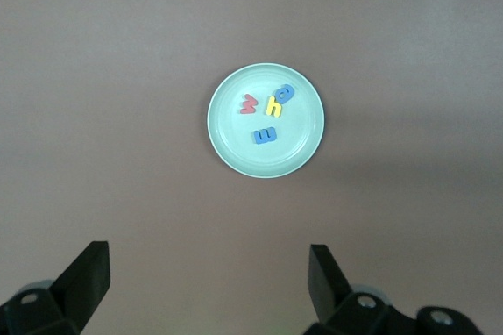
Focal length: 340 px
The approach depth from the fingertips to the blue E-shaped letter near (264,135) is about 444 mm.
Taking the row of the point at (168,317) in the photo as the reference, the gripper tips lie above it.
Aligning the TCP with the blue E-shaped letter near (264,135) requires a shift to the right.
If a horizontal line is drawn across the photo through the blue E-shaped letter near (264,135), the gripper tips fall below it.
